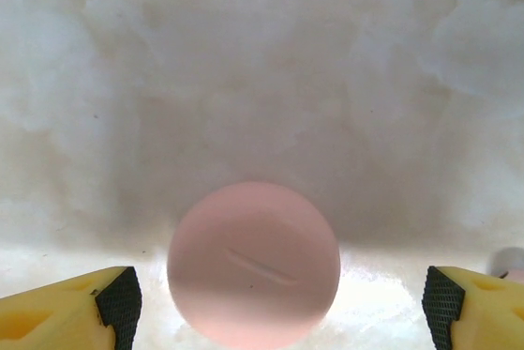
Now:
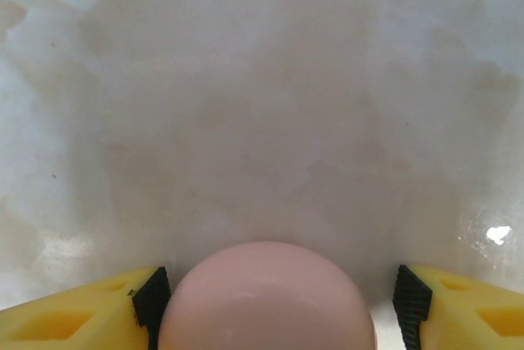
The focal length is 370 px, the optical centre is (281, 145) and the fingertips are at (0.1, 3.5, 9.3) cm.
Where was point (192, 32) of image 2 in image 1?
[226, 22]
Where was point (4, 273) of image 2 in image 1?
[32, 194]
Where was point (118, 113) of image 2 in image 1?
[159, 74]
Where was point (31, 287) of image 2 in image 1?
[52, 211]
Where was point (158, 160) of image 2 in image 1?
[182, 115]
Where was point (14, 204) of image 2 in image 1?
[57, 136]
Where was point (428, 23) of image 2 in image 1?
[392, 41]
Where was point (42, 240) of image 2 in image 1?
[73, 170]
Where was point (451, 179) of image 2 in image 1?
[398, 157]
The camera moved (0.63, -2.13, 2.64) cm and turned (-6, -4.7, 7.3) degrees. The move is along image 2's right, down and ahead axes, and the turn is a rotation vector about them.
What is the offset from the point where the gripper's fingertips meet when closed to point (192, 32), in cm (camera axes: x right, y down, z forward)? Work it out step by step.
In image 1: (226, 22)
Lens distortion: small
With the camera's turn undone = (226, 22) rotated by (6, 4.7, -7.3) degrees = (237, -15)
Disparity in y = -15 - 32 = -47 px
Pixels from centre = -15 - 145 = -160 px
Depth = (focal length * move down - pixels from centre * move ahead) / disparity = (370 * (-2.13) - (-160) * 2.64) / (-47) = (-788.1 - (-422.4)) / (-47) = -365.7 / (-47) = 7.8 cm
Right of the camera = (x - centre x) * depth / focal length = (192 - 281) * 7.8 / 370 = -1.9 cm
Down from the camera = (y - centre y) * depth / focal length = (32 - 145) * 7.8 / 370 = -2.4 cm
From the fingertips = (right, down, depth) - fingertips = (-1.9, -2.4, 7.8) - (0.1, 3.5, 9.3) = (-2.0, -5.9, -1.5) cm
Would the fingertips close on that exact spot? no
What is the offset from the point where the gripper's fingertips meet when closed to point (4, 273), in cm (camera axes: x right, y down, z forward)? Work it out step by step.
In image 1: (32, 194)
Lens distortion: small
With the camera's turn undone = (32, 194) rotated by (6, 4.7, -7.3) degrees = (82, 181)
Disparity in y = 181 - 273 = -92 px
Pixels from centre = 181 - 145 = 36 px
Depth = (focal length * move down - pixels from centre * move ahead) / disparity = (370 * (-2.13) - 36 * 2.64) / (-92) = (-788.1 - 95.04) / (-92) = -883.14 / (-92) = 9.6 cm
Right of the camera = (x - centre x) * depth / focal length = (4 - 281) * 9.6 / 370 = -7.2 cm
Down from the camera = (y - centre y) * depth / focal length = (273 - 145) * 9.6 / 370 = 3.3 cm
From the fingertips = (right, down, depth) - fingertips = (-7.2, 3.3, 9.6) - (0.1, 3.5, 9.3) = (-7.3, -0.2, 0.3) cm
Would the fingertips close on that exact spot? no
